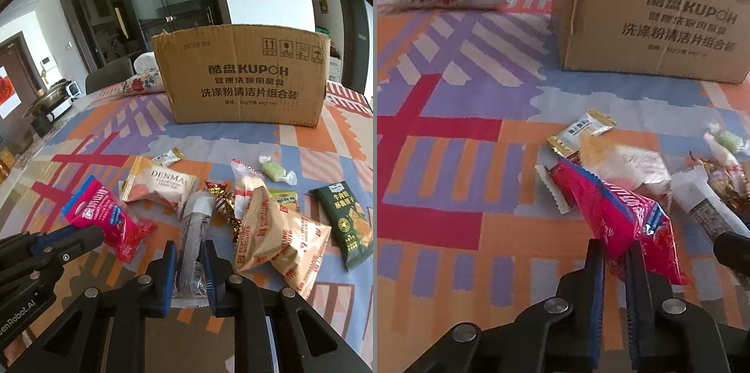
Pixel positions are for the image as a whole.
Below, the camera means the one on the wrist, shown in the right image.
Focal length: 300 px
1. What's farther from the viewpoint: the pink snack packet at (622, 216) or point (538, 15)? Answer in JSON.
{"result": "point (538, 15)"}
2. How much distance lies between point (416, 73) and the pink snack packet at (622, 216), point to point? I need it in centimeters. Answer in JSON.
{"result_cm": 26.5}
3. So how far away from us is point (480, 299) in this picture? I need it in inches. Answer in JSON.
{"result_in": 5.9}
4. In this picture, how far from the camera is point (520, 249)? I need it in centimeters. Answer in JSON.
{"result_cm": 16.9}
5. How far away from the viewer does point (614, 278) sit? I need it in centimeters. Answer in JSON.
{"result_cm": 16.2}
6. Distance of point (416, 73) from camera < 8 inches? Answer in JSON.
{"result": false}
